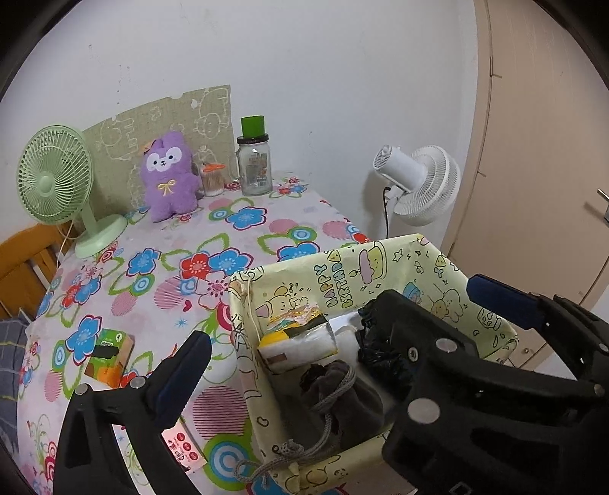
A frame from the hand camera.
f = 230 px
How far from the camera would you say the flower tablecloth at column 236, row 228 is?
42.0 centimeters.
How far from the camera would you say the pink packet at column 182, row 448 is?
14.0 centimeters.
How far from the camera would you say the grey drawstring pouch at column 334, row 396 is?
12.1 centimeters.
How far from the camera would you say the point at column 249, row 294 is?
18.4 centimeters.
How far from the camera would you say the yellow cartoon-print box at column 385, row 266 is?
22.7 centimeters.
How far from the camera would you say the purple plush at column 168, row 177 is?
42.9 centimeters.
